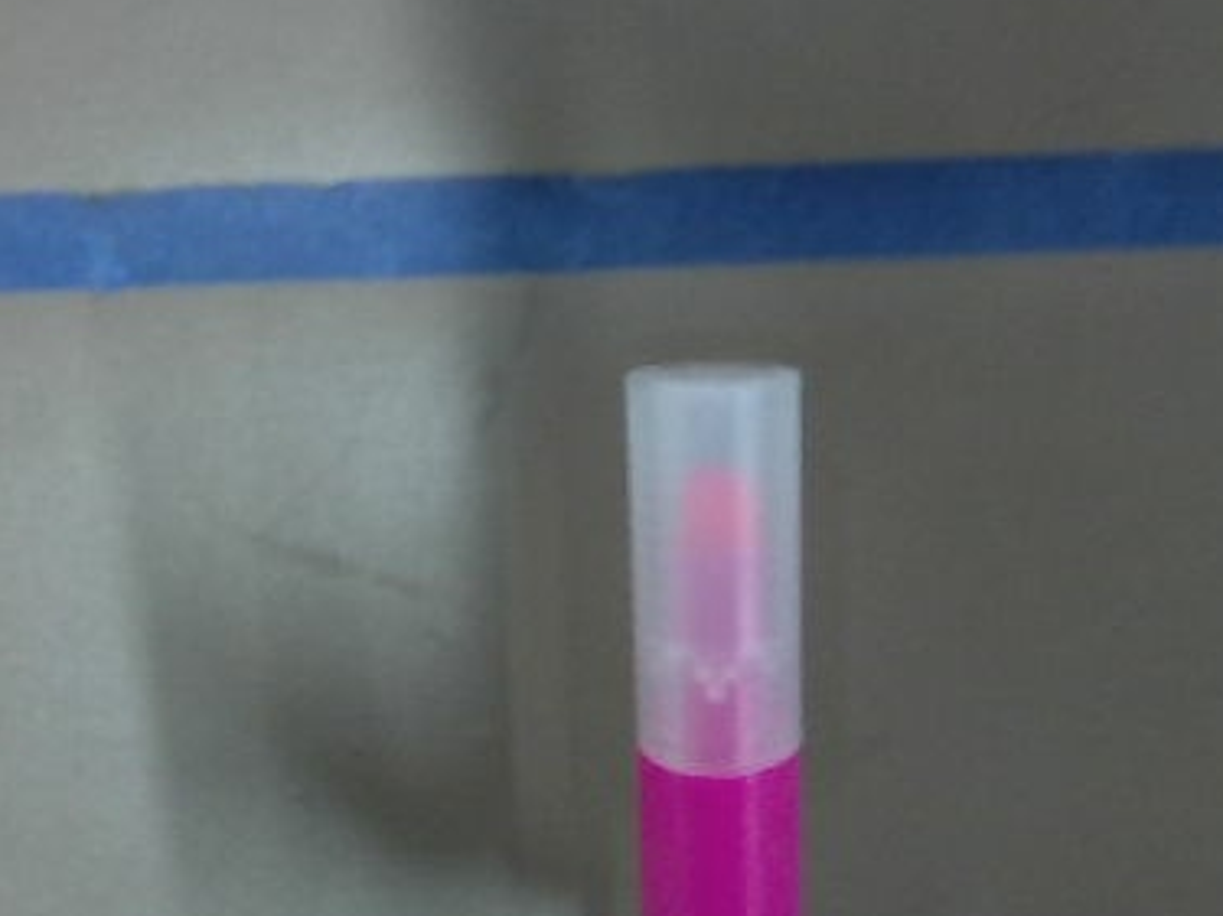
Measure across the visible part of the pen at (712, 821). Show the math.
Real size ≈ 1.5 cm
Endpoints: (641, 822), (798, 820)
Size in pixels = √((798 − 641)² + (822 − 820)²) = 157 px
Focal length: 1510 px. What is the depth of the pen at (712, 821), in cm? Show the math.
Distance from the camera = focal length × real size / size in pixels = 1510 × 1.5 / 157 = 14.4 cm
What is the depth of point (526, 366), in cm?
16.2
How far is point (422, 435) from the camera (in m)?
0.164
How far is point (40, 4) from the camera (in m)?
0.156
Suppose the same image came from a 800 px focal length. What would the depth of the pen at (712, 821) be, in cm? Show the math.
Distance from the camera = focal length × real size / size in pixels = 800 × 1.5 / 157 = 7.6 cm
